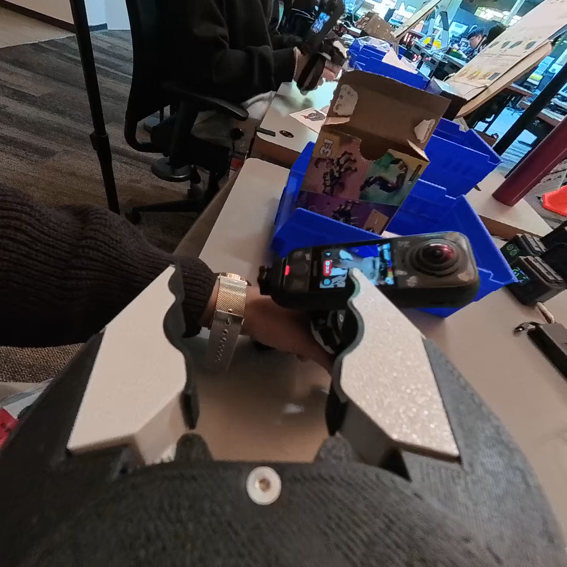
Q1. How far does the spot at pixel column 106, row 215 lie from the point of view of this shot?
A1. approx. 213 mm

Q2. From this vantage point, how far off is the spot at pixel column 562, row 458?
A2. approx. 335 mm

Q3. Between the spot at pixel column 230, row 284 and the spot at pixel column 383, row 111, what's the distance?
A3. approx. 311 mm

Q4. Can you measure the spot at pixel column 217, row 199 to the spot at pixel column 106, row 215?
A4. approx. 539 mm

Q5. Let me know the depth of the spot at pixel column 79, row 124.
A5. approx. 1773 mm

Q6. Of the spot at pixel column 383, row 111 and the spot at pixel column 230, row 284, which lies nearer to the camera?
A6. the spot at pixel column 230, row 284

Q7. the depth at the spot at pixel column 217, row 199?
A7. approx. 725 mm

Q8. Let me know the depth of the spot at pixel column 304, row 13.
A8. approx. 3596 mm

